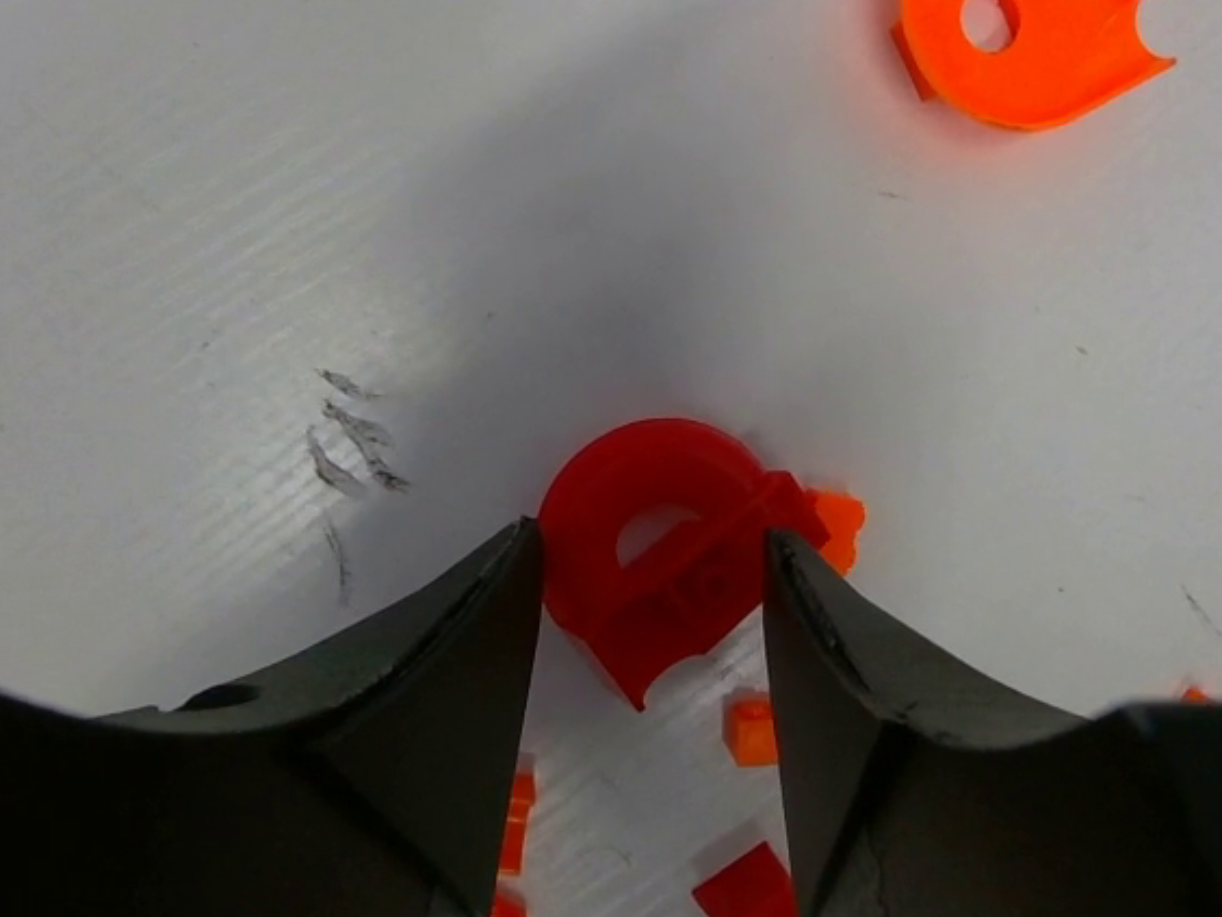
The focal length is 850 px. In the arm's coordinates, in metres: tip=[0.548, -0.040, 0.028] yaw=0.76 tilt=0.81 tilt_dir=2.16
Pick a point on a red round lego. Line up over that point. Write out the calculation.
Red round lego: pixel (644, 499)
Going straight down, the gripper lands at: (647, 539)
Error right in the picture ~ -0.001 m
Error up in the picture ~ 0.008 m
Picture right, in the arm's axes = (cos(yaw), sin(yaw)) = (cos(0.76), sin(0.76)) = (0.725, 0.689)
Picture up, in the arm's axes = (-sin(yaw), cos(yaw)) = (-0.689, 0.725)
Move = error right * picture right + error up * picture up = -0.001 * (0.725, 0.689) + 0.008 * (-0.689, 0.725) = (-0.006, 0.005) m
New position = tip + move = (0.548, -0.040) + (-0.006, 0.005) = (0.542, -0.035) m
Length of the move = sqrt((-0.006)**2 + 0.005**2) = 0.008 m
Lined up before the move (within 0.02 m)? 0.008 < 0.02, so yes
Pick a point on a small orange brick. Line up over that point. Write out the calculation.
Small orange brick: pixel (750, 731)
Going straight down, the gripper lands at: (647, 539)
Error right in the picture ~ 0.022 m
Error up in the picture ~ -0.042 m
Picture right, in the arm's axes = (cos(yaw), sin(yaw)) = (cos(0.76), sin(0.76)) = (0.725, 0.689)
Picture up, in the arm's axes = (-sin(yaw), cos(yaw)) = (-0.689, 0.725)
Move = error right * picture right + error up * picture up = 0.022 * (0.725, 0.689) + (-0.042) * (-0.689, 0.725) = (0.045, -0.015) m
New position = tip + move = (0.548, -0.040) + (0.045, -0.015) = (0.593, -0.055) m
Length of the move = sqrt(0.045**2 + (-0.015)**2) = 0.047 m
Lined up before the move (within 0.02 m)? 0.047 >= 0.02, so no
